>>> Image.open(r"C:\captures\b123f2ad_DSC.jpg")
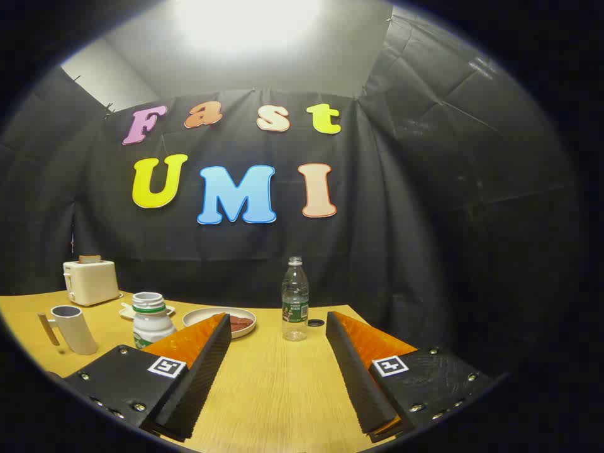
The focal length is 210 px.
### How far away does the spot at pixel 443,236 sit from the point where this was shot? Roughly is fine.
27 in

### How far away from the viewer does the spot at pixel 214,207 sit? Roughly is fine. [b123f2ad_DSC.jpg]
36 in

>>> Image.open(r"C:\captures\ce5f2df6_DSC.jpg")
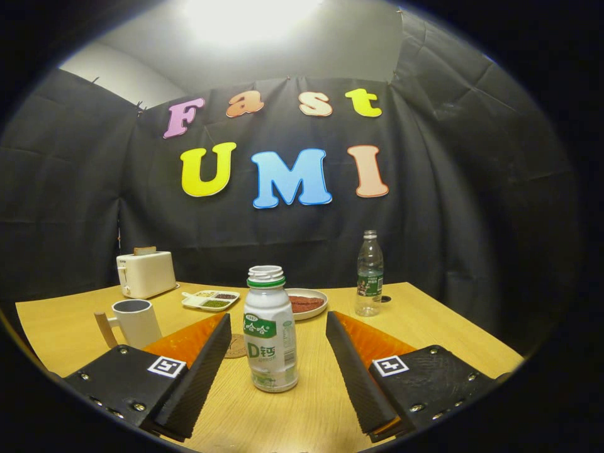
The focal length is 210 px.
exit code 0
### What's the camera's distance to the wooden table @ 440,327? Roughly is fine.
12 in

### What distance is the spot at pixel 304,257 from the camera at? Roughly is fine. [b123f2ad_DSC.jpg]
37 in

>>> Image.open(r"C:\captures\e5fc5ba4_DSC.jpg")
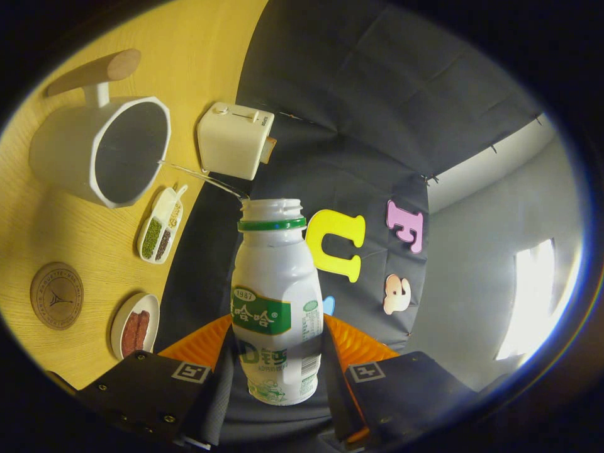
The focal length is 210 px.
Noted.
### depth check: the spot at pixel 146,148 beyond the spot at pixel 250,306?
Yes

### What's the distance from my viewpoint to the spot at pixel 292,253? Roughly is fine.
4 in

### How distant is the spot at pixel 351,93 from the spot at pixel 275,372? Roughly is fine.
55 in

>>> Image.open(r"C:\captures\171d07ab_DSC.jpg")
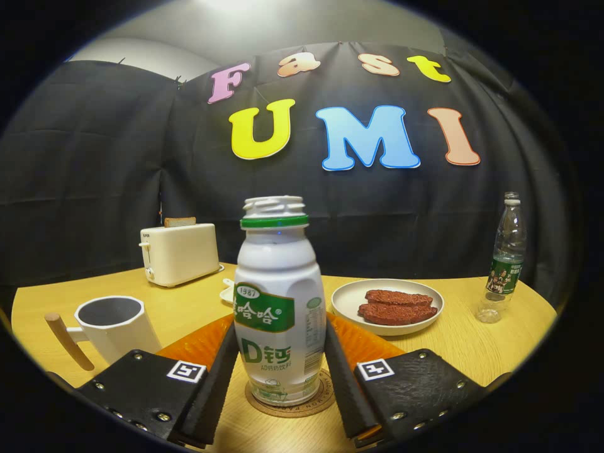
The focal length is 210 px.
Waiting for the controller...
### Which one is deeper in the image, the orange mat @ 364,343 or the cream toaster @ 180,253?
The cream toaster

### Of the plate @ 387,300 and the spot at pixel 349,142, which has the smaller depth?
The plate @ 387,300

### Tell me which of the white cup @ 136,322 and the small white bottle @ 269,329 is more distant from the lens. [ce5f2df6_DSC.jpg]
The white cup

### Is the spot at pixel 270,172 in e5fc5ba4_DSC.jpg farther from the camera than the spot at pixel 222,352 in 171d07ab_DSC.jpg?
Yes

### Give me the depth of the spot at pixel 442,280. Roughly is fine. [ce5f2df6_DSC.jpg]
31 in

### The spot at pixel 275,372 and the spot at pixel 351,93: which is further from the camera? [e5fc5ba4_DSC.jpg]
The spot at pixel 351,93

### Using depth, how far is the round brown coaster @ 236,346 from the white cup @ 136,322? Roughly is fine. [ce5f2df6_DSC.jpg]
8 in

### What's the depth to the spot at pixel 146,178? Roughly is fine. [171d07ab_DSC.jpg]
43 in

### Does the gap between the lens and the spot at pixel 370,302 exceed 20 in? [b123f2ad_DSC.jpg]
Yes

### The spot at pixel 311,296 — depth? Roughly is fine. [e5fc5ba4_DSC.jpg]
4 in

